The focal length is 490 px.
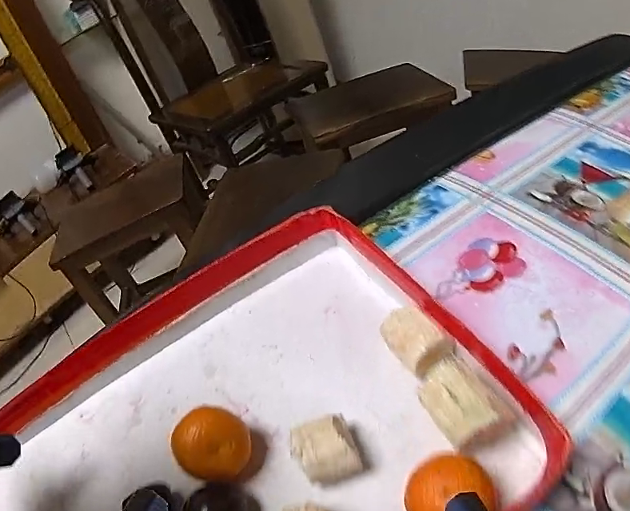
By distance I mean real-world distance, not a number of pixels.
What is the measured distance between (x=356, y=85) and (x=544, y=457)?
3.895ft

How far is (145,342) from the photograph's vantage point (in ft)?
0.932

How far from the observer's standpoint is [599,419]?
0.643 ft

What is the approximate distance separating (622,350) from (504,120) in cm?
25.1

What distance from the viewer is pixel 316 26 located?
1830 millimetres

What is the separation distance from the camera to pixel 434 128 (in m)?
0.419

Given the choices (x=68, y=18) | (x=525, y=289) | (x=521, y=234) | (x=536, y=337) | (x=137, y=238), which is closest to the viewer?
(x=536, y=337)

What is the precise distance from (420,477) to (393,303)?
11.7 cm

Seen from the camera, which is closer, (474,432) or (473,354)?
(474,432)

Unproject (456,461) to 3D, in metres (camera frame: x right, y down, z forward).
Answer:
(0.055, 0.077, 0.170)

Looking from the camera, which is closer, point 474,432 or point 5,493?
point 474,432

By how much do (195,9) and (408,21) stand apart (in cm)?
76.5

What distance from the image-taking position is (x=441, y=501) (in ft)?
0.528

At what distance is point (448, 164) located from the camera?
1.220 feet

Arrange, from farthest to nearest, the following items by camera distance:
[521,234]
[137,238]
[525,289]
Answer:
1. [137,238]
2. [521,234]
3. [525,289]

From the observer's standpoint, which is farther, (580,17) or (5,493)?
(580,17)

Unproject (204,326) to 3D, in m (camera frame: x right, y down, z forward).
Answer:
(-0.068, 0.043, 0.295)

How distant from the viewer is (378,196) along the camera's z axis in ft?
1.180

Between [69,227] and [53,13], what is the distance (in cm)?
100.9

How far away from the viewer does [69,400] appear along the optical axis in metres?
0.271

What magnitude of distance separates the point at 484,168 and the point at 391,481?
0.251 metres

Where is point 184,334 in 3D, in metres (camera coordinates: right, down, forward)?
(-0.081, 0.047, 0.294)

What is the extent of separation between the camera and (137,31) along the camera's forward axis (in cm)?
147.5
